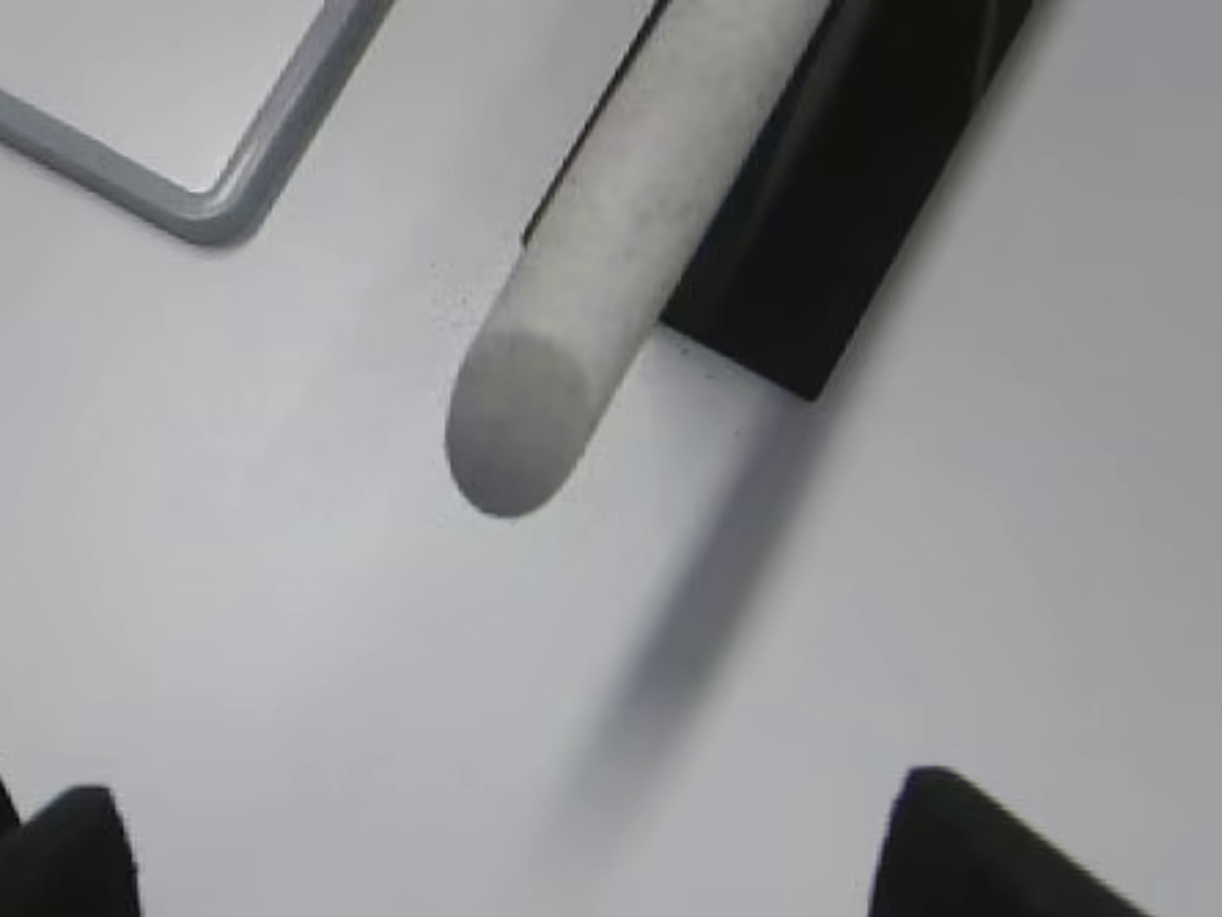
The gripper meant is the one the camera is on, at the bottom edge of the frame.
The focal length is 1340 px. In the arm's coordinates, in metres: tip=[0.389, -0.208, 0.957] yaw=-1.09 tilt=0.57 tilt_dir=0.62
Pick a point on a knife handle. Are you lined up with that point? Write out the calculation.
Knife handle: at (616, 248)
Where the gripper would land: (567, 831)
Gap right in the image ≈ 0.011 m
Gap up in the image ≈ 0.073 m
Image right, in the arm's axes = (cos(yaw), sin(yaw)) = (cos(-1.09), sin(-1.09)) = (0.462, -0.887)
Image up, in the arm's axes = (-sin(yaw), cos(yaw)) = (0.887, 0.462)
Move = gap right × image right + gap up × image up = 0.011 × (0.462, -0.887) + 0.073 × (0.887, 0.462) = (0.070, 0.024) m
Goal = tip + move = (0.389, -0.208) + (0.070, 0.024) = (0.459, -0.184) m
Length of the move = √(0.070² + 0.024²) = 0.074 m
Lined up (within 0.02 m)? 0.074 ≥ 0.02, so no
